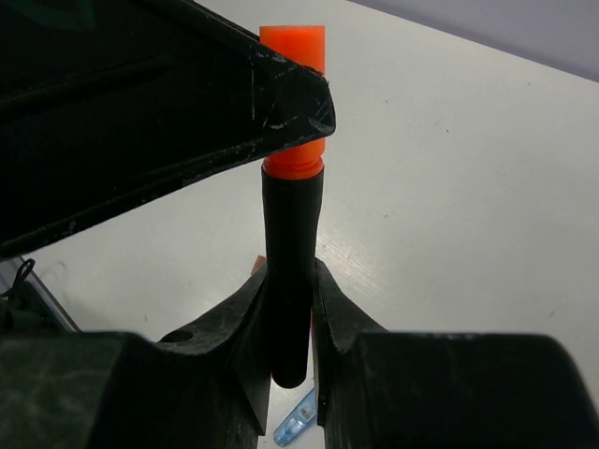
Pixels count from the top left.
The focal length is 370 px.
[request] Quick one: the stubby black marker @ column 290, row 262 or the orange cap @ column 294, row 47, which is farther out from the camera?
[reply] The stubby black marker
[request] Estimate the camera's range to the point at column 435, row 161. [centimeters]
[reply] Approximately 49.4 cm
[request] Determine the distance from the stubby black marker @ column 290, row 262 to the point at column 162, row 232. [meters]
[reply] Approximately 0.522 m
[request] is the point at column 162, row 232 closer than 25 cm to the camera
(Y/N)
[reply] N
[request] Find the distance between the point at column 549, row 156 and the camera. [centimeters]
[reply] Approximately 45.6 cm
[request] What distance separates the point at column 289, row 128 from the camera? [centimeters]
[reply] Approximately 7.9 cm
